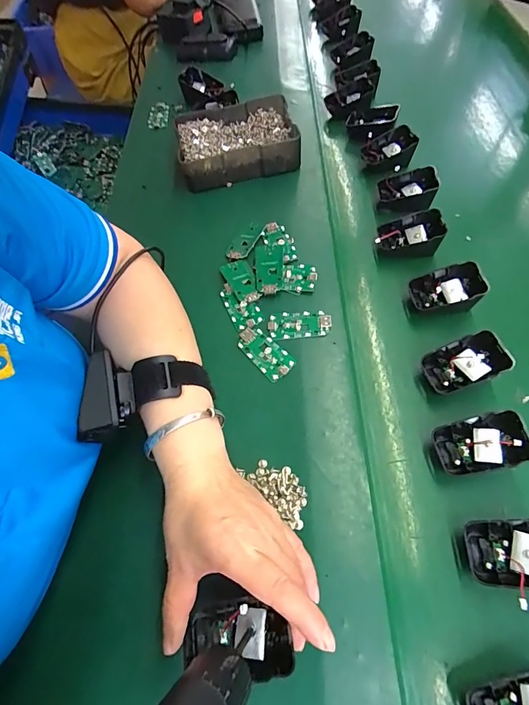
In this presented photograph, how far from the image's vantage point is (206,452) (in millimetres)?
285

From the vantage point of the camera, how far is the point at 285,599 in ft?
0.719

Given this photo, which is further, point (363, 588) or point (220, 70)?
point (220, 70)

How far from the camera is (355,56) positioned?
65.1cm

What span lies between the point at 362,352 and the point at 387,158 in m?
0.290

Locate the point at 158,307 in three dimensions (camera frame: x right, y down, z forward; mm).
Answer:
(-89, -38, 325)

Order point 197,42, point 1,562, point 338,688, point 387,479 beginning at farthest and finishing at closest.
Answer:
point 197,42 → point 387,479 → point 338,688 → point 1,562

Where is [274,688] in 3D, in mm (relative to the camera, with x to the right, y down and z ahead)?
(7, 227, 262)

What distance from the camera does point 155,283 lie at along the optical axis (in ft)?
1.110

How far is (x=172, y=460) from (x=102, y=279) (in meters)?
0.151

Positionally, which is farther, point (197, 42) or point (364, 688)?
point (197, 42)

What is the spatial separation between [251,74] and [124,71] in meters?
0.556

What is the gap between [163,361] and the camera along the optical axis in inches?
11.82

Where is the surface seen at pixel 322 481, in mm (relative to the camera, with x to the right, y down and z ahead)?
(49, 108, 327)

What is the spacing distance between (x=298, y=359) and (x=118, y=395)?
172mm

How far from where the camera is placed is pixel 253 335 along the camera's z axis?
403 millimetres

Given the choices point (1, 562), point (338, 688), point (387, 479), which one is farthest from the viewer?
point (387, 479)

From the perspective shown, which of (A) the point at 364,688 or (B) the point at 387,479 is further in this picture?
(B) the point at 387,479

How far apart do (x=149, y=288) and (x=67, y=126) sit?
2.508 feet

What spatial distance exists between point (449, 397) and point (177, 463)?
251 millimetres

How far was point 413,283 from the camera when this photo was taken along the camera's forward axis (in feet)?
1.347

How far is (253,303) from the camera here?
424mm

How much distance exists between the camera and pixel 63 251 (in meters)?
0.277
